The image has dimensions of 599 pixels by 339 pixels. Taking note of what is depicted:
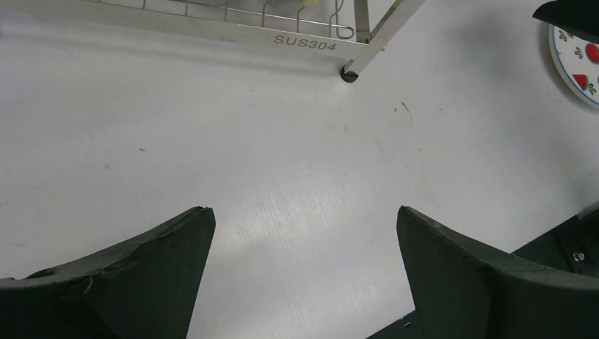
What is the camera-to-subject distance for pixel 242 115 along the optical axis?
0.363 metres

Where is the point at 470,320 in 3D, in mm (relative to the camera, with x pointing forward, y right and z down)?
(81, 44, 39)

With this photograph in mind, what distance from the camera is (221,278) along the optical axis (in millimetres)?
322

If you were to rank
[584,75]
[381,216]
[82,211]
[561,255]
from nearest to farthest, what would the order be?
[82,211] → [381,216] → [561,255] → [584,75]

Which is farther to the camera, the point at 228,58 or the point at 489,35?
the point at 489,35

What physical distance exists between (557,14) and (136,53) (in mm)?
508

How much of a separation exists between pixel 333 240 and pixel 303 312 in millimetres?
82

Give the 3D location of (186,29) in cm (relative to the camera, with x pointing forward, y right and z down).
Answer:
(30.7, -10.7, -13.3)

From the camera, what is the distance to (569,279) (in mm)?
65

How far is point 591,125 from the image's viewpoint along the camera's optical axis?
510 mm

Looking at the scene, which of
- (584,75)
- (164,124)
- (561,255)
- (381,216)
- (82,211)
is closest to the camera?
(82,211)

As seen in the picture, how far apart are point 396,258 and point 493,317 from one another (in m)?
0.320

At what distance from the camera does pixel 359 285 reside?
35.7 centimetres

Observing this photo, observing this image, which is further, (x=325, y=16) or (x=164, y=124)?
(x=325, y=16)

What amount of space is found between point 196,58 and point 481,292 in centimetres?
36.4

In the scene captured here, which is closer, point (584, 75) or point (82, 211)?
point (82, 211)

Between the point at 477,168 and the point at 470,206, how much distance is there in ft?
0.184

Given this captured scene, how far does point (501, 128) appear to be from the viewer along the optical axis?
45.8 centimetres

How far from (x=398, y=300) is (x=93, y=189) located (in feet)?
1.132

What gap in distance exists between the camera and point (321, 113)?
389 millimetres

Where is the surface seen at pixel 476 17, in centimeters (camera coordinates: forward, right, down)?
(49.1, 27.6, -23.7)

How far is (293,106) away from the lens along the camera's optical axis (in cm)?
38.1

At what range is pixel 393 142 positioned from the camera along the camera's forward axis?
40.6cm
